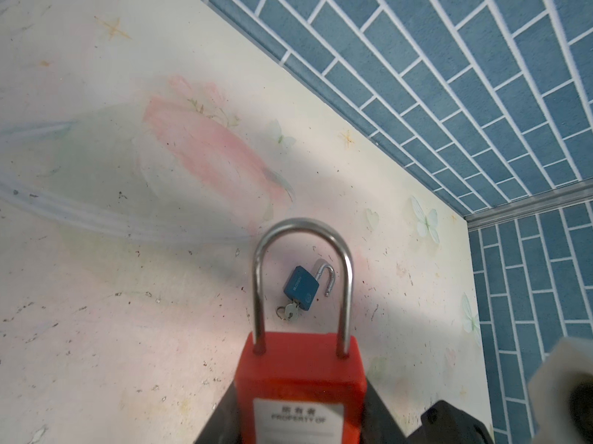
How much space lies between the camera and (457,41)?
367mm

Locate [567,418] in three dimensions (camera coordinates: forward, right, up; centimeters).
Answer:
(7.6, 8.8, -5.9)

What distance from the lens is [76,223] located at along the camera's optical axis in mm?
196

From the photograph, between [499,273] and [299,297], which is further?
[499,273]

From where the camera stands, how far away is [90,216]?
20.3 centimetres

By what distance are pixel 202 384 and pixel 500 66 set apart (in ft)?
1.788

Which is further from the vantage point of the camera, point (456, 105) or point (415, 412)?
point (456, 105)

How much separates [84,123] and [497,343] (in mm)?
833

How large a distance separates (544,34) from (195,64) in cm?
44.5

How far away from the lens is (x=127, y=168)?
230 mm

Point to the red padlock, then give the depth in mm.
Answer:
(300, 376), 71 mm

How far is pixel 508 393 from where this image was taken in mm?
525

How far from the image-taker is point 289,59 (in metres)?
0.424

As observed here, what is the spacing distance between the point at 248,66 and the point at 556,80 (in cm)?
45.6

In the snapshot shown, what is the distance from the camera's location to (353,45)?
0.392m

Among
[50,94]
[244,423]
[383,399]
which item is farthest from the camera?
[383,399]

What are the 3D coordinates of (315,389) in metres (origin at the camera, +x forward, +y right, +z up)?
(0.070, 0.006, -0.046)

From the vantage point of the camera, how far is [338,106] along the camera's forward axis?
0.479 m
